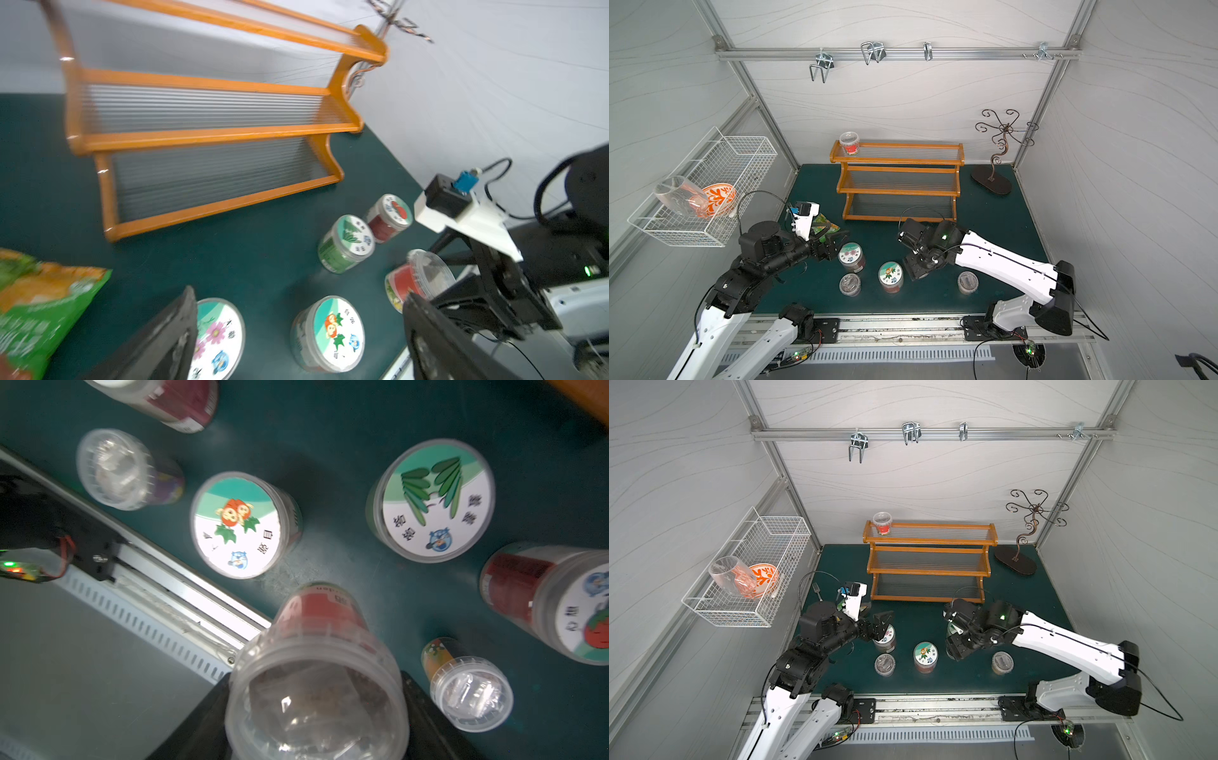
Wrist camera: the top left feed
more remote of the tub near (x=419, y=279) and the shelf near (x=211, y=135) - the shelf
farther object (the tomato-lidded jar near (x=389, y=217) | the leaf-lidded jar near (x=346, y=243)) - the tomato-lidded jar
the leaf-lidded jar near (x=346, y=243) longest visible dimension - 11.9 cm
